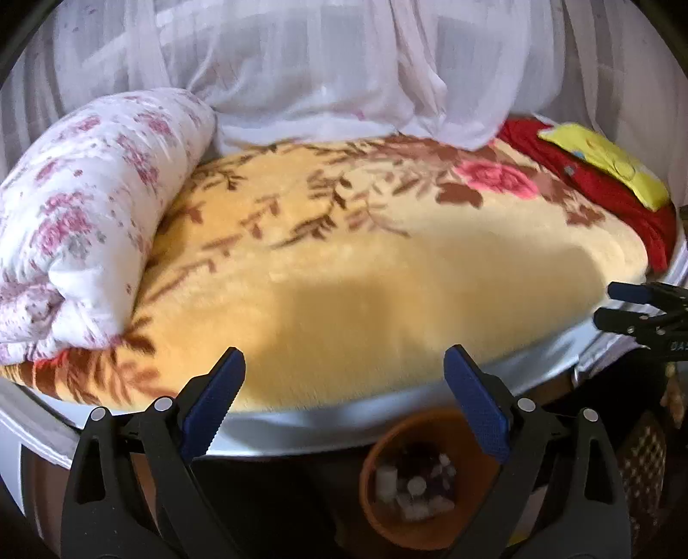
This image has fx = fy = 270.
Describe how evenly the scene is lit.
Unevenly; brighter bed, dark floor

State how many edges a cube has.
12 edges

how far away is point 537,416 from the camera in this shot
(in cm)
Approximately 5.8 centimeters.

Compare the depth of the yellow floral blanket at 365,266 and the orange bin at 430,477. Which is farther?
The orange bin, it's more distant.

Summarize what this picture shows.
A bed with a yellow floral blanket, folded floral bedding on the left and red and yellow items on the right is seen past dark gripper fingers, with a round bin on the floor below.

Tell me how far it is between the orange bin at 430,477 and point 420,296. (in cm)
Close to 47.8 centimeters.

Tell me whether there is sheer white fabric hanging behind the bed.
Yes, sheer white fabric hangs behind the bed.

